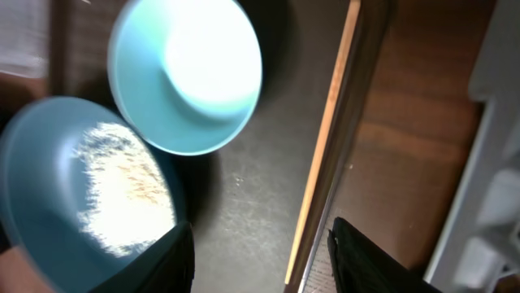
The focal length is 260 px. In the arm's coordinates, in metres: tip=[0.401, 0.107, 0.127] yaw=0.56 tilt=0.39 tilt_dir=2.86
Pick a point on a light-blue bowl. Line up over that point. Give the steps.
Light-blue bowl: pixel (187, 124)
Going straight down, the gripper lands at: (299, 165)
Error right in the picture ~ -0.097 m
Error up in the picture ~ 0.033 m
Picture right, in the arm's axes = (cos(yaw), sin(yaw)) = (cos(0.56), sin(0.56)) = (0.847, 0.531)
Picture up, in the arm's axes = (-sin(yaw), cos(yaw)) = (-0.531, 0.847)
Move = error right * picture right + error up * picture up = -0.097 * (0.847, 0.531) + 0.033 * (-0.531, 0.847) = (-0.100, -0.024) m
Target = tip + move = (0.401, 0.107) + (-0.100, -0.024) = (0.301, 0.083) m
Distance to move = sqrt((-0.100)**2 + (-0.024)**2) = 0.103 m
Lined up before the move (within 0.02 m)? 0.103 >= 0.02, so no
